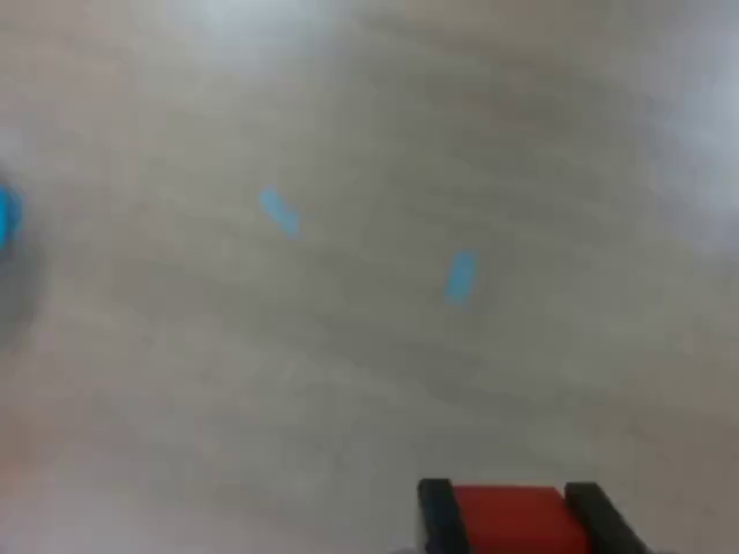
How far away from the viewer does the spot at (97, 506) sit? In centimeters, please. Approximately 38.2 cm
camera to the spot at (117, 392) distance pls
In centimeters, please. Approximately 36.3 cm
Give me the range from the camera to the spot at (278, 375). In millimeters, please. Approximately 359 mm
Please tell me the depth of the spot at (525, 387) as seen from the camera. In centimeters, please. Approximately 35.9 cm
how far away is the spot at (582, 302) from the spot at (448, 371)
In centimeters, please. Approximately 7.4 cm
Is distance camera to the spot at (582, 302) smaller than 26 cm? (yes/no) No
